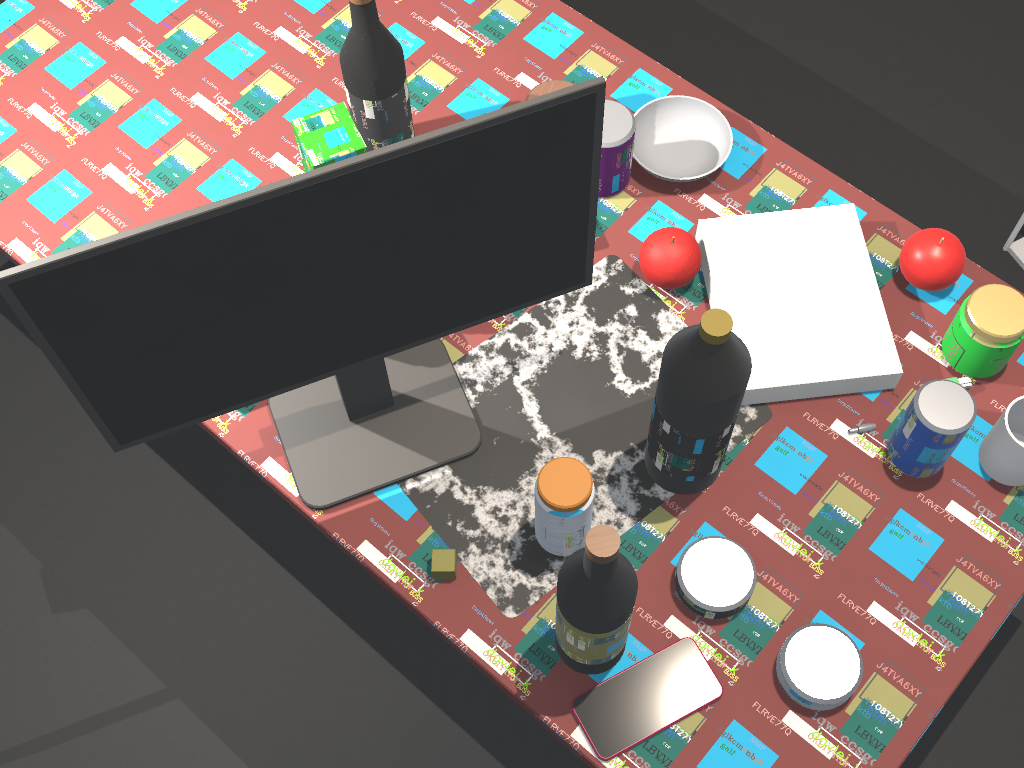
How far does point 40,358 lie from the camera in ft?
7.796

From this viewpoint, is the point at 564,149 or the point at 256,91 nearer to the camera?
the point at 564,149

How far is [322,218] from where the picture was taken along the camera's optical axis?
111.0cm

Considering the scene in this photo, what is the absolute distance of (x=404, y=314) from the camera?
1.297 m

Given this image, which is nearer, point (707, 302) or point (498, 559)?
point (498, 559)

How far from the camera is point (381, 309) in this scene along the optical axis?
50.10 inches

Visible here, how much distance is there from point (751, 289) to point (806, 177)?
219 millimetres

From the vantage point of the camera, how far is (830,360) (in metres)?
1.462

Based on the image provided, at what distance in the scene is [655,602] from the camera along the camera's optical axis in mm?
1375

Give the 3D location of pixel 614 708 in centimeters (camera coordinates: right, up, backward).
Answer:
(10.6, -33.7, -131.5)

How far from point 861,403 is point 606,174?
0.417m

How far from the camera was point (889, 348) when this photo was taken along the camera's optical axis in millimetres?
1468

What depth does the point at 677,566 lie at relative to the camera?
4.464 feet

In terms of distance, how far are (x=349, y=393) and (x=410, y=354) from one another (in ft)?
0.402

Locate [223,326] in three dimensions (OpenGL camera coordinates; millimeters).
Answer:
(-272, 54, -1192)

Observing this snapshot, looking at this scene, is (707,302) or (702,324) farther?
(707,302)

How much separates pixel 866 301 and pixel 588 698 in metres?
0.572
